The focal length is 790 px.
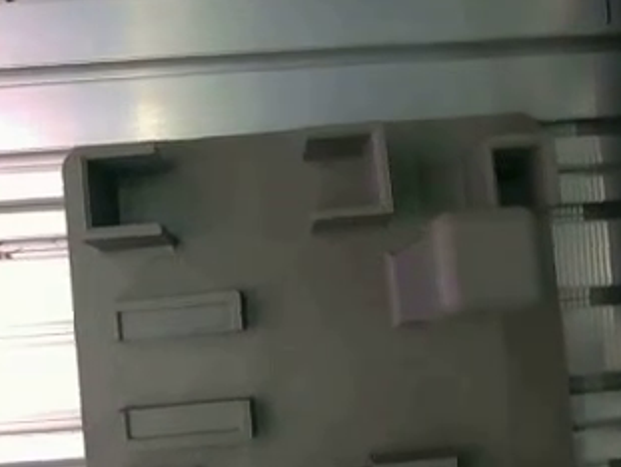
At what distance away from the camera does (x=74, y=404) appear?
349mm

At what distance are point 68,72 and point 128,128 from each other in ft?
0.127

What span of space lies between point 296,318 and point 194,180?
77 mm

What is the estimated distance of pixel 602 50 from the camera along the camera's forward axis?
37.9 cm

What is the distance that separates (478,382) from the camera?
0.352 m

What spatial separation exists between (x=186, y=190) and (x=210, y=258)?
0.106 feet

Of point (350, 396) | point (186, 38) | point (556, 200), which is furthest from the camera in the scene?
point (186, 38)

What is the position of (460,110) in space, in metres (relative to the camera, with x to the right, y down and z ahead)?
(0.069, -0.056, 0.372)

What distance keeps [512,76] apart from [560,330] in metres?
0.119

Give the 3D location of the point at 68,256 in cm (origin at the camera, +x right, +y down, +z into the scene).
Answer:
(-11.0, 1.1, 35.7)

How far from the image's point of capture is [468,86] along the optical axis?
1.225 feet

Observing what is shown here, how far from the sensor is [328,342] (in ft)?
1.146

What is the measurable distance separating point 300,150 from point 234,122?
0.111 feet

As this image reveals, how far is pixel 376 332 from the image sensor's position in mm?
351

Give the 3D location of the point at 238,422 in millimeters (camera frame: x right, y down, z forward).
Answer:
(-31, 81, 334)

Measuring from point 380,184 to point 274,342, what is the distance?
0.085 m

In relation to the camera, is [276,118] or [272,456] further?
[276,118]

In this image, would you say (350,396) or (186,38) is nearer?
(350,396)

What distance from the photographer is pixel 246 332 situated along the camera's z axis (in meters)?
0.348

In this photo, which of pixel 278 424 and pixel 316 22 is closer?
pixel 278 424

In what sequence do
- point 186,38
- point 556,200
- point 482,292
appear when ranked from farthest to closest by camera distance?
point 186,38 > point 556,200 > point 482,292

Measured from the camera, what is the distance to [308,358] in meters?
0.348

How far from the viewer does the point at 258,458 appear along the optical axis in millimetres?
342
